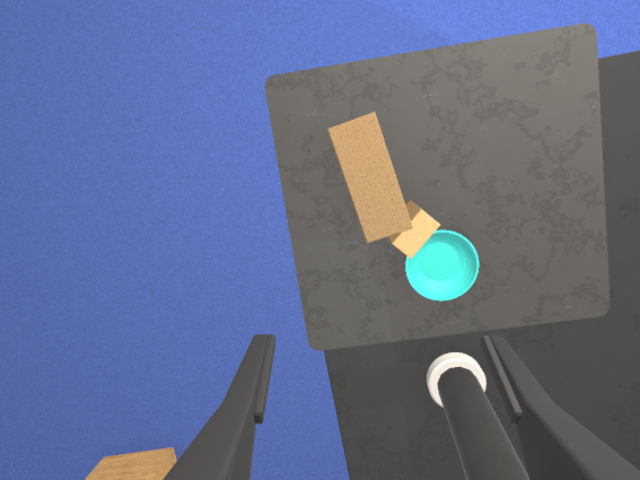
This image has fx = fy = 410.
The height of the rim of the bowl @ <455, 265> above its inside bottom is 2.5 centimetres.
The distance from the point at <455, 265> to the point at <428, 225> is 14.9 centimetres.
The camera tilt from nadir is 13 degrees.
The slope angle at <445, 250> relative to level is 1 degree.
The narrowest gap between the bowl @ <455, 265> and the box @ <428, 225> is 1.0 centimetres.
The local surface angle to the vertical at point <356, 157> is 90 degrees.
